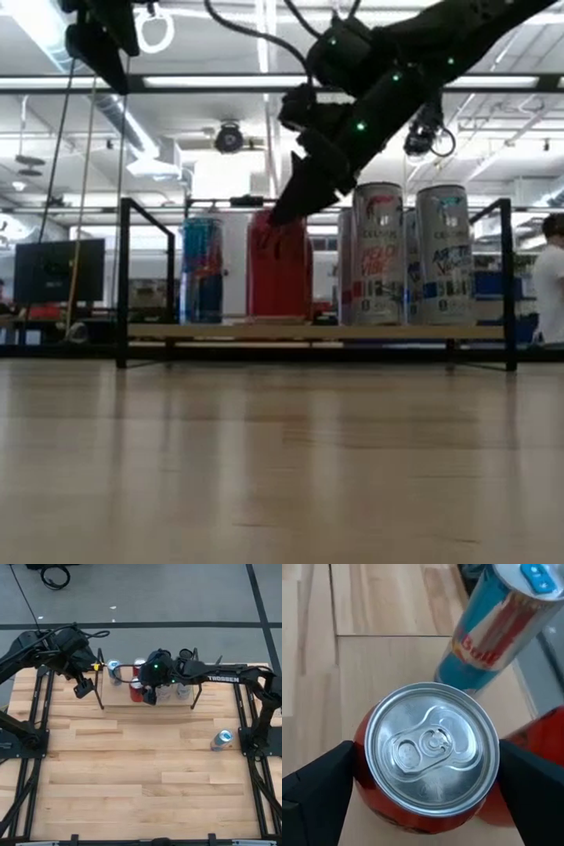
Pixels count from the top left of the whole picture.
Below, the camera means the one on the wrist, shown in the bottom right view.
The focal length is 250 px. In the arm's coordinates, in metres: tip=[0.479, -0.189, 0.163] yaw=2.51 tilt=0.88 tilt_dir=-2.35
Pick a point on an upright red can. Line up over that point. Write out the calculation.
Upright red can: at (424, 759)
Where the gripper would land: (428, 749)
Offset right in the picture ≈ -0.004 m
Offset up in the picture ≈ -0.008 m
Picture right, in the arm's axes = (cos(yaw), sin(yaw)) = (cos(2.51), sin(2.51)) = (-0.807, 0.590)
Picture up, in the arm's axes = (-sin(yaw), cos(yaw)) = (-0.590, -0.807)
Move = offset right * picture right + offset up * picture up = -0.004 * (-0.807, 0.590) + (-0.008) * (-0.590, -0.807) = (0.008, 0.004) m
New position = tip + move = (0.479, -0.189) + (0.008, 0.004) = (0.487, -0.185) m
Length of the move = sqrt(0.008^2 + 0.004^2) = 0.009 m
Already lined up (within 0.02 m)? 0.009 < 0.02, so yes
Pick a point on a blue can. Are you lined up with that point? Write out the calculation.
Blue can: at (499, 631)
Where the gripper would land: (428, 749)
Offset right in the picture ≈ 0.052 m
Offset up in the picture ≈ 0.084 m
Picture right, in the arm's axes = (cos(yaw), sin(yaw)) = (cos(2.51), sin(2.51)) = (-0.807, 0.590)
Picture up, in the arm's axes = (-sin(yaw), cos(yaw)) = (-0.590, -0.807)
Move = offset right * picture right + offset up * picture up = 0.052 * (-0.807, 0.590) + 0.084 * (-0.590, -0.807) = (-0.092, -0.037) m
New position = tip + move = (0.479, -0.189) + (-0.092, -0.037) = (0.387, -0.226) m
Length of the move = sqrt((-0.092)^2 + (-0.037)^2) = 0.099 m
Lined up (within 0.02 m)? 0.099 >= 0.02, so no
